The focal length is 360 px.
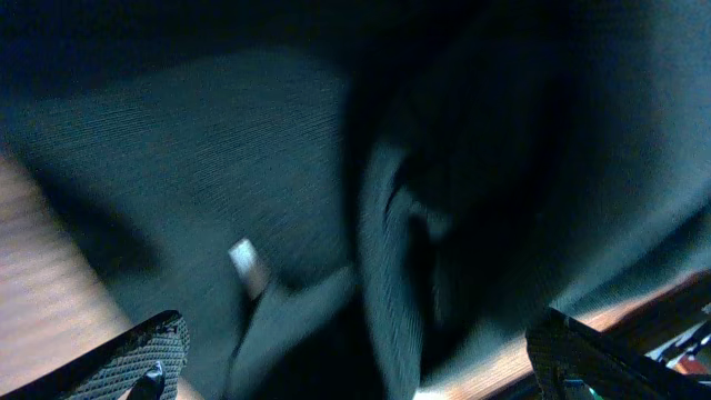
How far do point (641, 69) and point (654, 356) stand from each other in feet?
1.047

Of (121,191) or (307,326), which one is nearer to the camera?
(121,191)

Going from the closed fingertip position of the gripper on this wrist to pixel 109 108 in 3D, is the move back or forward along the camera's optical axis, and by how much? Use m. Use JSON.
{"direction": "back", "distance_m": 0.018}

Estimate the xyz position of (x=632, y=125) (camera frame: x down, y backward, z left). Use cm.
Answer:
(-2.2, -10.6, -8.2)

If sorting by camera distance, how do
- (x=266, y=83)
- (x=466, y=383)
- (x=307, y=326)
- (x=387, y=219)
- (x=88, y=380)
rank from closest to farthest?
1. (x=88, y=380)
2. (x=266, y=83)
3. (x=387, y=219)
4. (x=307, y=326)
5. (x=466, y=383)

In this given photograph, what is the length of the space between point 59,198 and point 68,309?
39 millimetres

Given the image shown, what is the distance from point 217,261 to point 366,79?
0.069 meters

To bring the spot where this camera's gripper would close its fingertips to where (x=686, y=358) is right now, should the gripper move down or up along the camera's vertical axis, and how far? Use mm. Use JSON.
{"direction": "down", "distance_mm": 107}

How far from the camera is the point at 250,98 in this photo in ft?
0.285

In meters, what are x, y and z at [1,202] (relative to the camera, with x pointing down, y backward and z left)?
(0.001, -0.082, 0.081)

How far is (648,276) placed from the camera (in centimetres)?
14.8

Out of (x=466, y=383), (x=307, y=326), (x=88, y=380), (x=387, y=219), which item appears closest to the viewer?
(x=88, y=380)

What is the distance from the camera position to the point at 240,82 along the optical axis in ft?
0.276

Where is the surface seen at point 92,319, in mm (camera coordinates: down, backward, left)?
(36, -108, 80)

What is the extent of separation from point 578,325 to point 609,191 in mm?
57

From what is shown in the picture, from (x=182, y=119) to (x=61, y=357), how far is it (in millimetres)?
89

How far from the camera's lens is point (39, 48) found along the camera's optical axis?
67mm

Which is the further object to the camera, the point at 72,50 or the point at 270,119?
the point at 270,119

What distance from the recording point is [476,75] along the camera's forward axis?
103 millimetres

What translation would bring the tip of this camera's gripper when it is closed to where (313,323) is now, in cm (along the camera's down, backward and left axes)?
(1.5, -4.7, 1.6)

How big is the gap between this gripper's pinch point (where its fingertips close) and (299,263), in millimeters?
35

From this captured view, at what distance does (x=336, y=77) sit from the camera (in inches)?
3.63

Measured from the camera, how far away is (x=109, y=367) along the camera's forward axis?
0.066 m

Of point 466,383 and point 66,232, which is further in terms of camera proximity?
point 466,383

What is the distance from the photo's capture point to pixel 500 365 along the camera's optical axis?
25.9 centimetres

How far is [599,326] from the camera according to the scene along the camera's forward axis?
294mm

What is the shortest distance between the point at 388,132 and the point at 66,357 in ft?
0.401
